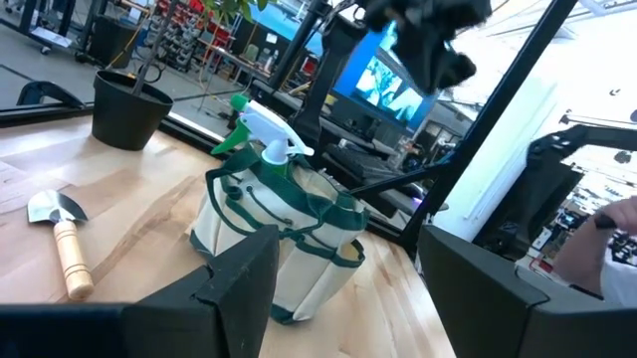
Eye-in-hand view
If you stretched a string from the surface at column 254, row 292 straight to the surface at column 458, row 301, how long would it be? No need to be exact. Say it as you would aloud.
two inches
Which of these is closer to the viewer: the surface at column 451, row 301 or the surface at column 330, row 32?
the surface at column 451, row 301
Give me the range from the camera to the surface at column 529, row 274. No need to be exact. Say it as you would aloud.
three inches
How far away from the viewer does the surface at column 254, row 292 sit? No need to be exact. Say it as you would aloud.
three inches
